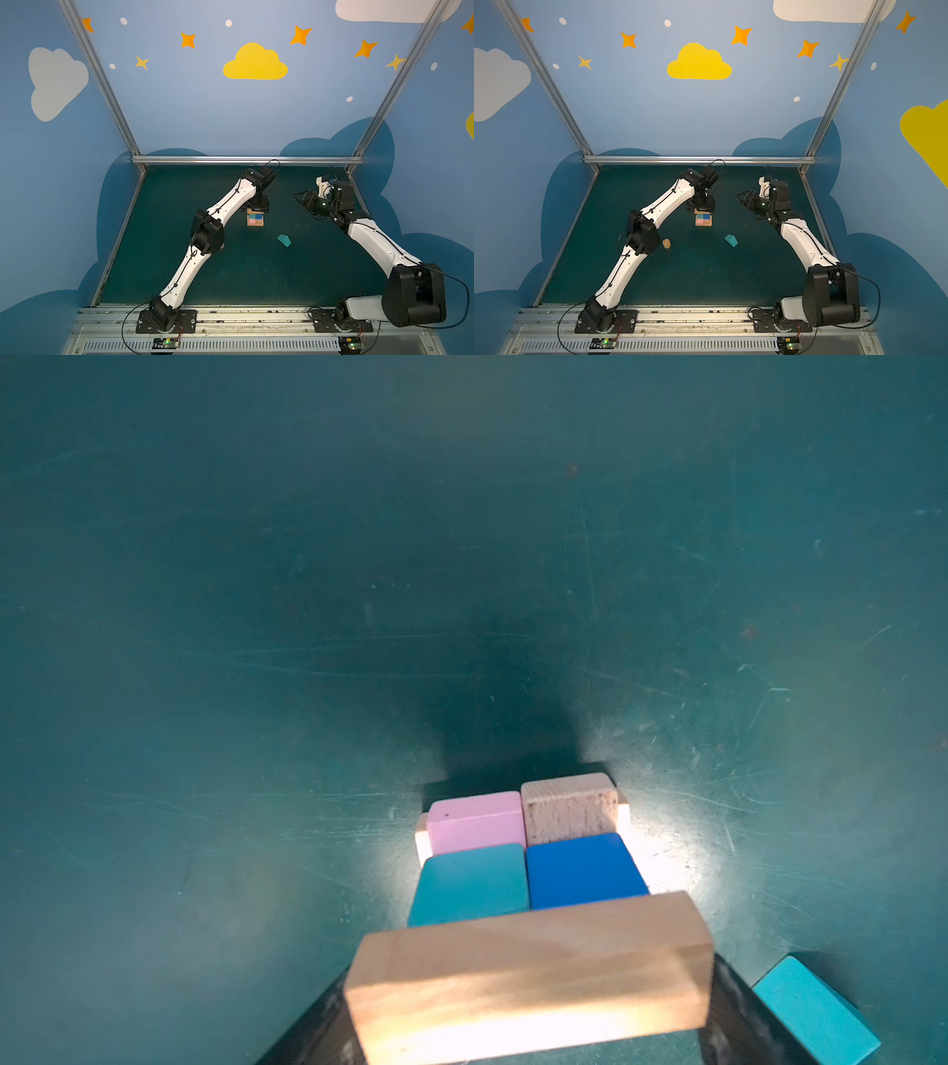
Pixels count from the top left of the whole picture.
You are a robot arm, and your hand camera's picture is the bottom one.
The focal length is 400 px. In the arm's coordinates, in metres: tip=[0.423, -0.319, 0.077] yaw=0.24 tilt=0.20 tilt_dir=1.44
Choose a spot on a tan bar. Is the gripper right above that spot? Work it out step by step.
Tan bar: pixel (530, 975)
Where the gripper would land: (529, 974)
Offset right in the picture ≈ -0.001 m
Offset up in the picture ≈ 0.013 m
Picture right, in the arm's axes = (cos(yaw), sin(yaw)) = (cos(0.24), sin(0.24)) = (0.971, 0.238)
Picture up, in the arm's axes = (-sin(yaw), cos(yaw)) = (-0.238, 0.971)
Move = offset right · picture right + offset up · picture up = -0.001 · (0.971, 0.238) + 0.013 · (-0.238, 0.971) = (-0.004, 0.012) m
New position = tip + move = (0.423, -0.319) + (-0.004, 0.012) = (0.419, -0.307) m
Length of the move = √((-0.004)² + 0.012²) = 0.013 m
Lined up (within 0.02 m)? 0.013 < 0.02, so yes
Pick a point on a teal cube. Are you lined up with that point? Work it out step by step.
Teal cube: pixel (468, 883)
Where the gripper would land: (529, 974)
Offset right in the picture ≈ -0.015 m
Offset up in the picture ≈ 0.011 m
Picture right, in the arm's axes = (cos(yaw), sin(yaw)) = (cos(0.24), sin(0.24)) = (0.971, 0.238)
Picture up, in the arm's axes = (-sin(yaw), cos(yaw)) = (-0.238, 0.971)
Move = offset right · picture right + offset up · picture up = -0.015 · (0.971, 0.238) + 0.011 · (-0.238, 0.971) = (-0.017, 0.007) m
New position = tip + move = (0.423, -0.319) + (-0.017, 0.007) = (0.406, -0.312) m
Length of the move = √((-0.017)² + 0.007²) = 0.018 m
Lined up (within 0.02 m)? 0.018 < 0.02, so yes
